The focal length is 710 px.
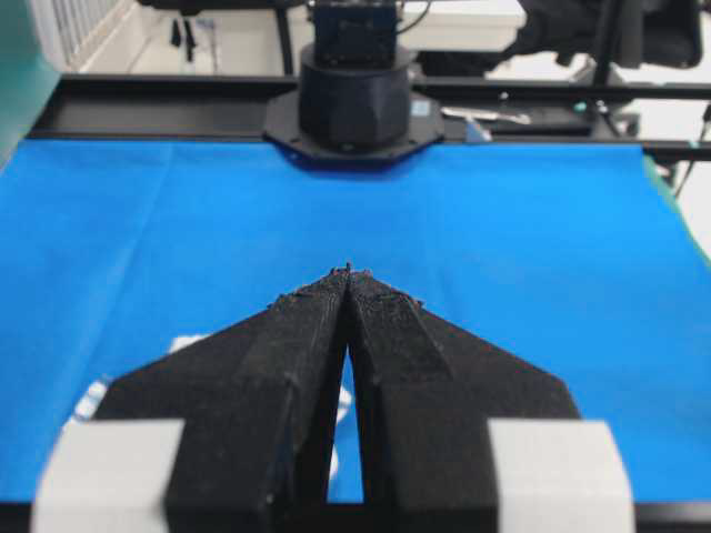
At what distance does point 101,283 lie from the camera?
59.8cm

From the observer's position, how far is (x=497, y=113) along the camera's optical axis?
3.016 feet

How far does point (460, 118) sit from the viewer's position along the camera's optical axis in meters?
0.892

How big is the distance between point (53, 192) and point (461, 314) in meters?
0.429

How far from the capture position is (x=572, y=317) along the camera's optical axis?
0.410 feet

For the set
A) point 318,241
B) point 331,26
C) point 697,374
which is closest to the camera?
point 697,374

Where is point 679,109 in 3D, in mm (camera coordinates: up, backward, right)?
(209, -963, 461)

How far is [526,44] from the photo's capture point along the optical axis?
2289 mm

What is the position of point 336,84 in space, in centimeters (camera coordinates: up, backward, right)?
(18.9, -75.3, -0.7)

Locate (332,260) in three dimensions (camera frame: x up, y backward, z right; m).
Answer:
(0.001, -0.632, -0.009)

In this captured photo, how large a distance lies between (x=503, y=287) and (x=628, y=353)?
0.049m

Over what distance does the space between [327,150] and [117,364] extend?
0.671m

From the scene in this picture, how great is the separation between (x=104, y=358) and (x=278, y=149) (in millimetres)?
704

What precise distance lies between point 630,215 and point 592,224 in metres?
0.045

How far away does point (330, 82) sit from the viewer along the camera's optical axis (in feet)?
2.477

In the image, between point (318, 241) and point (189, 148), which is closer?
point (318, 241)

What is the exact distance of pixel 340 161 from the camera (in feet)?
2.500

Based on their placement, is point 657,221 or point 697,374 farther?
point 657,221

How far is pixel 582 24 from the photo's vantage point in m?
2.275

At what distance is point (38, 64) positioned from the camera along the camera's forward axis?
0.867 meters

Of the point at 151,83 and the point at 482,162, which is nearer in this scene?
the point at 482,162

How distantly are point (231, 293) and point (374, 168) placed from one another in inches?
10.02

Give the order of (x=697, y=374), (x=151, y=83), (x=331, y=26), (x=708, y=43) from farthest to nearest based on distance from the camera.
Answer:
(x=708, y=43) → (x=151, y=83) → (x=331, y=26) → (x=697, y=374)
